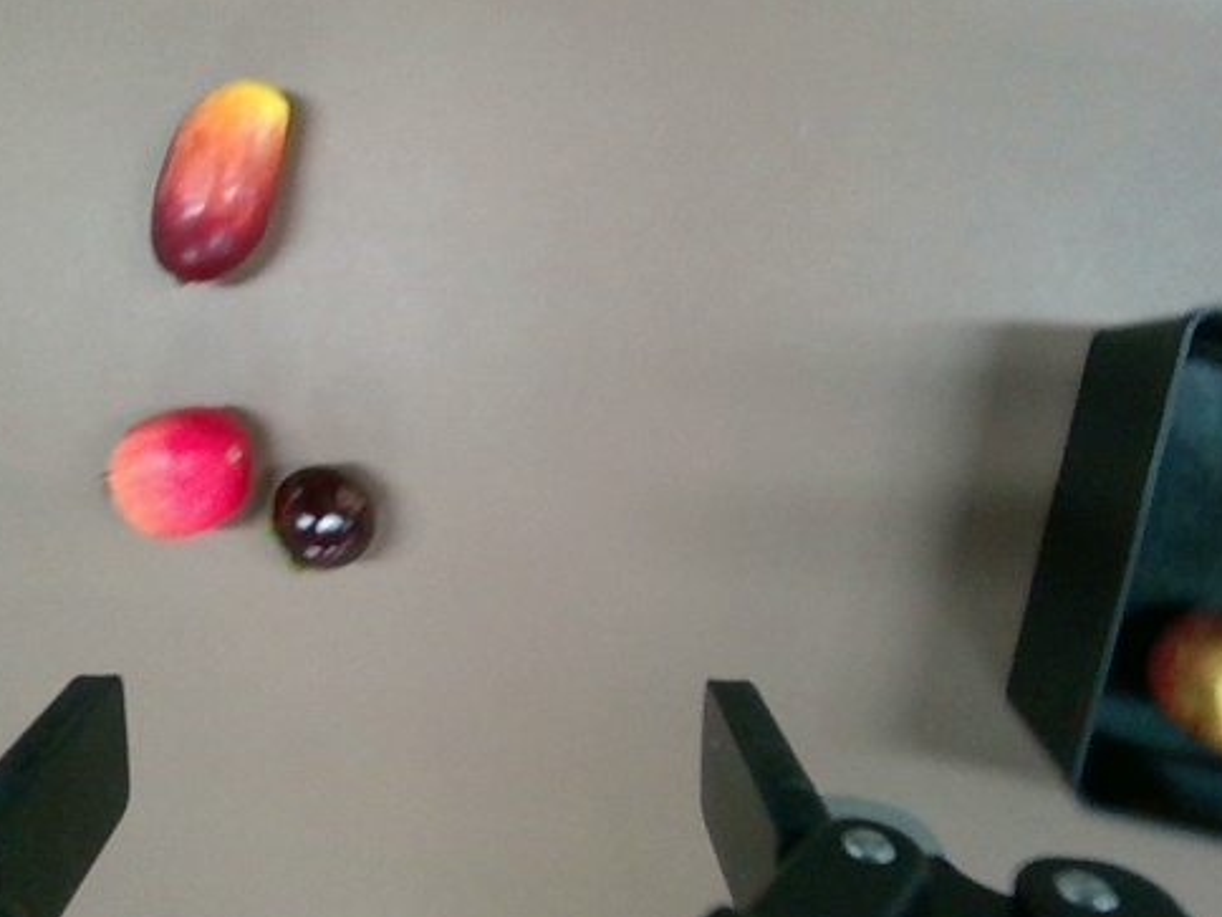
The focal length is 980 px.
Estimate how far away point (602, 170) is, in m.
0.57
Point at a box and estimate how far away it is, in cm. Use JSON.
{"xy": [1104, 577], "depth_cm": 46.5}
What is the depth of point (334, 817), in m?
0.60
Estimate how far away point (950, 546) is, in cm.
55.1
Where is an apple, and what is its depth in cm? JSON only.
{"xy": [1210, 665], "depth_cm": 47.9}
